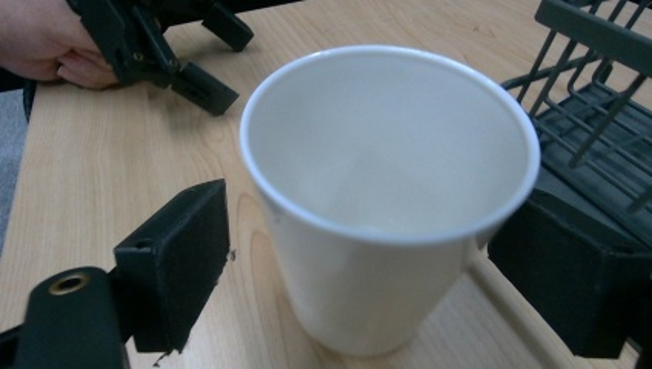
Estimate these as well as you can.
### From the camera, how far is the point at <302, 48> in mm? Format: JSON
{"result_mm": 315}

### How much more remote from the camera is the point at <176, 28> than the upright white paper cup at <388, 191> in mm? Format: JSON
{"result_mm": 206}

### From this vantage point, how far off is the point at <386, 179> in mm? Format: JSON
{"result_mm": 135}

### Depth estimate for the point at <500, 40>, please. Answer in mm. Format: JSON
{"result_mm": 321}

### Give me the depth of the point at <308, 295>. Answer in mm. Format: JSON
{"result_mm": 105}

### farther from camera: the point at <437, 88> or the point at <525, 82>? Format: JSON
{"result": "point at <525, 82>"}

